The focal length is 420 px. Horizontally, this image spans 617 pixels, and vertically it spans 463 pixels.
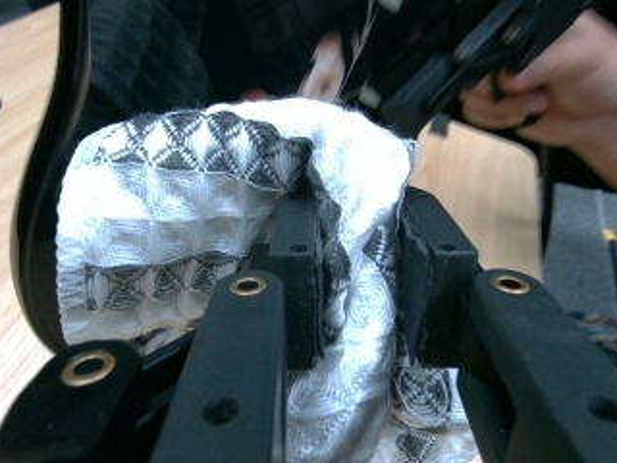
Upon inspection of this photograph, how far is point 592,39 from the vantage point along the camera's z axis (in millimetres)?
199

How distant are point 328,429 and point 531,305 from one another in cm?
4.6

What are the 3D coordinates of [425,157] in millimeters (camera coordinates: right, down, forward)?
(122, -77, 432)

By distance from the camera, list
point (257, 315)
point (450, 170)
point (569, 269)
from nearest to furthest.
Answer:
point (257, 315)
point (450, 170)
point (569, 269)

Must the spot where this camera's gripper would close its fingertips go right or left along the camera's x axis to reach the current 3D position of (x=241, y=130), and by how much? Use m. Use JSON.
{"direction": "left", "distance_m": 0.023}

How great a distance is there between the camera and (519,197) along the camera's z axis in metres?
0.41

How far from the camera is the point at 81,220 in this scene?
8.5cm

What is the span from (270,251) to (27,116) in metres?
0.40

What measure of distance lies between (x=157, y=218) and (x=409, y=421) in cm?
7.0

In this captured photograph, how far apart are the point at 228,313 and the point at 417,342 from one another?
4.0 centimetres

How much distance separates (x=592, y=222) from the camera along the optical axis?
55.32 inches

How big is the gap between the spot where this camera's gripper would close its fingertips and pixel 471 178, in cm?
35.6

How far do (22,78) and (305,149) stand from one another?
17.27 inches

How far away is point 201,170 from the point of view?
0.09m

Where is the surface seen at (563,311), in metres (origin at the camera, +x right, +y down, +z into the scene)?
(0.042, 0.013, 0.066)

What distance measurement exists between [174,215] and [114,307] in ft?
0.08

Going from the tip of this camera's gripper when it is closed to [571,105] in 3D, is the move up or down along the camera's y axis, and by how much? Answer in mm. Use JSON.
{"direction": "up", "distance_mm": 64}

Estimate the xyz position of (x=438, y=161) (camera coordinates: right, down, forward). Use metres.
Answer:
(0.136, -0.074, 0.433)

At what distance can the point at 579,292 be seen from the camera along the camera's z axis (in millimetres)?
1180

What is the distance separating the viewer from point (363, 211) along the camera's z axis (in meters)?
0.09

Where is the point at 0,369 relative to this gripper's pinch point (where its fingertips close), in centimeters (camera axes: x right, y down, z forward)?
(-18.0, 8.1, 13.1)

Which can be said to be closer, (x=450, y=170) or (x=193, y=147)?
(x=193, y=147)

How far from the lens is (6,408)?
0.23m

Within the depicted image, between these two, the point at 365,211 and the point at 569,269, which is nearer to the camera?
the point at 365,211

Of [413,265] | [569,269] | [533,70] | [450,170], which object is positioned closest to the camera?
[413,265]

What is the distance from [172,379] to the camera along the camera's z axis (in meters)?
0.07

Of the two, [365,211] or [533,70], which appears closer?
[365,211]
